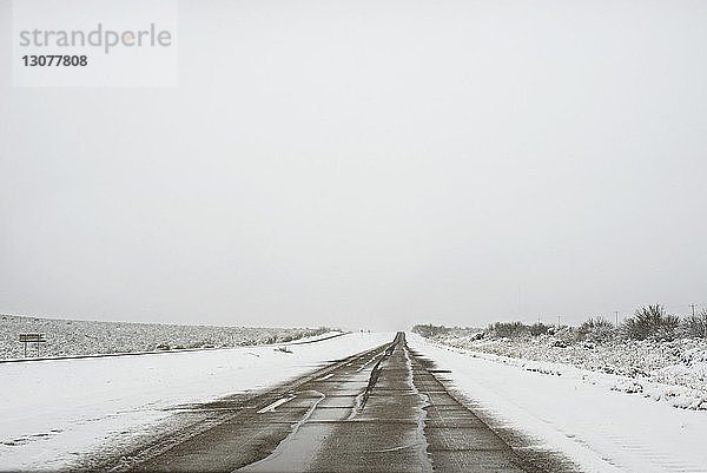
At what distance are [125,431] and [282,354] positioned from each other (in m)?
39.8

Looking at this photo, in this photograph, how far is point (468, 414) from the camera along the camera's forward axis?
1397 cm

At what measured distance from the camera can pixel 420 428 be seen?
1198 cm

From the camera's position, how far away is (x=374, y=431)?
38.4 ft

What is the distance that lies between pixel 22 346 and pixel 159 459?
4905cm

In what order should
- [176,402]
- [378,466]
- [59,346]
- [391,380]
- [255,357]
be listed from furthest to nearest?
1. [59,346]
2. [255,357]
3. [391,380]
4. [176,402]
5. [378,466]

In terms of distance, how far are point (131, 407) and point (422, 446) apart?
8.06 metres

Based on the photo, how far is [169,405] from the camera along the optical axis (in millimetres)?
15906

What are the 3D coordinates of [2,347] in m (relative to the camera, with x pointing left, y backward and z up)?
(25.07, -48.53, -7.92)

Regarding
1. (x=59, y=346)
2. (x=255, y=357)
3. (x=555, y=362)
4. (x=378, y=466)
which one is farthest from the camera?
(x=59, y=346)

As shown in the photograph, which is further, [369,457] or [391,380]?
[391,380]

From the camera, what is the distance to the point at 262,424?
41.0 feet

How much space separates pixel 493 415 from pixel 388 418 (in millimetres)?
2174

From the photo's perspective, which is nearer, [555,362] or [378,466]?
[378,466]

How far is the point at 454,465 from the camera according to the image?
856 cm

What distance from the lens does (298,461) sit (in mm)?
8805

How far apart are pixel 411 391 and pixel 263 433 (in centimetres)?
927

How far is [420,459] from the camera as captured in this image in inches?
355

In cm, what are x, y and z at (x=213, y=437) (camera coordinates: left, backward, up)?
(223, -1082, -319)

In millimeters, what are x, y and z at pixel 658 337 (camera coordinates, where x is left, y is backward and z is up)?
(-19122, -42594, -6362)

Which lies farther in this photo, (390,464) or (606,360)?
(606,360)

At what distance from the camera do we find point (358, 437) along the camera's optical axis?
1103 cm

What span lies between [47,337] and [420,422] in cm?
6135
